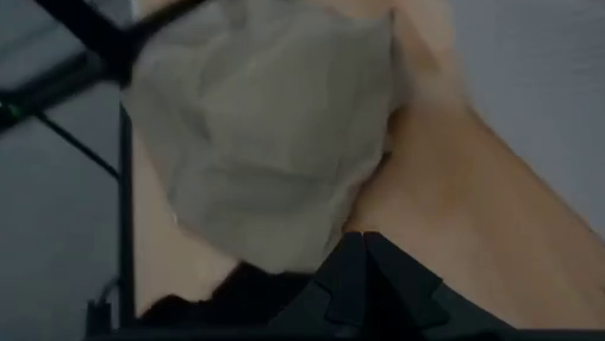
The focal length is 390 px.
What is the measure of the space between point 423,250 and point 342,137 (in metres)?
0.12

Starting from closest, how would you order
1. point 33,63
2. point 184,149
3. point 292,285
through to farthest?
1. point 292,285
2. point 184,149
3. point 33,63

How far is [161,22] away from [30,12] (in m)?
2.79

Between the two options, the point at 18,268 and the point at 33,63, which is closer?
the point at 18,268

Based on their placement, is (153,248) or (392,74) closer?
(392,74)

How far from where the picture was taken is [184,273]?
0.39m

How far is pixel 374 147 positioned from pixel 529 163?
12.9cm

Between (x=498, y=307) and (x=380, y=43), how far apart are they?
22.3cm

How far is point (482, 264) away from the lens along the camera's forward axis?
0.958ft

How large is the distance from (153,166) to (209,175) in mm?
169

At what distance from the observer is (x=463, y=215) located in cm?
31.5

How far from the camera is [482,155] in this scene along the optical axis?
331mm

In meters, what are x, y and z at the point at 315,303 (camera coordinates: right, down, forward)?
(0.002, 0.022, 0.064)

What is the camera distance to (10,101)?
635mm

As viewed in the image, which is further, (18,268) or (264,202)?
(18,268)

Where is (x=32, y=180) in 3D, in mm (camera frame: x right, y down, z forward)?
(-1289, 50, 1915)

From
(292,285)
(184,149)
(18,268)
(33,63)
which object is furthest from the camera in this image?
(33,63)

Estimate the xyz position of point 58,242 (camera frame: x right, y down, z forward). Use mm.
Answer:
(-1018, 303, 1661)

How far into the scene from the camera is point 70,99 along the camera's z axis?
62.7 centimetres

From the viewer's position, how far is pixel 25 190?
6.233 feet

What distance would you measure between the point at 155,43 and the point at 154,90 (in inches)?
2.95

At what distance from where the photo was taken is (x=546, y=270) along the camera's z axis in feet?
0.90

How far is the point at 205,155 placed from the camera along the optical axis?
342 millimetres
